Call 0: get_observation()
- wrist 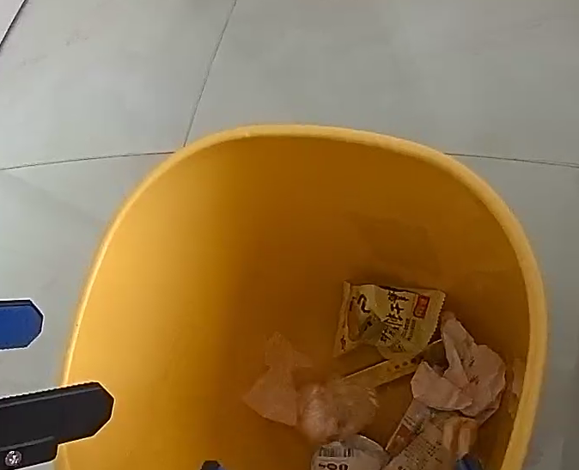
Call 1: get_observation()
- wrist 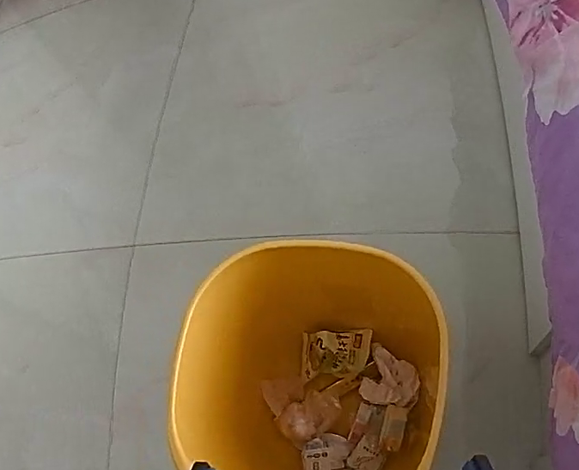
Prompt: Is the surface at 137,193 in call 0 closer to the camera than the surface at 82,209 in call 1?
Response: Yep.

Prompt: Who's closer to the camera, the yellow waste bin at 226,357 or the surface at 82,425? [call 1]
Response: The yellow waste bin at 226,357.

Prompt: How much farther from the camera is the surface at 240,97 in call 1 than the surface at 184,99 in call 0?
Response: 200 mm.

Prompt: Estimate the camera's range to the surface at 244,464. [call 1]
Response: 468 mm.

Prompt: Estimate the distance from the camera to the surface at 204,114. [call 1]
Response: 1015 mm.

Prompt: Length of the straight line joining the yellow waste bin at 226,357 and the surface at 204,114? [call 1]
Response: 647 mm.

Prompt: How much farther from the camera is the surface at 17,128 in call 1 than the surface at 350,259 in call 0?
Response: 803 mm.

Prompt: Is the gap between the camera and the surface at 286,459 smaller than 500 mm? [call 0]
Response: Yep.

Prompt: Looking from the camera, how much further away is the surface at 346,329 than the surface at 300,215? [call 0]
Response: 94 mm.

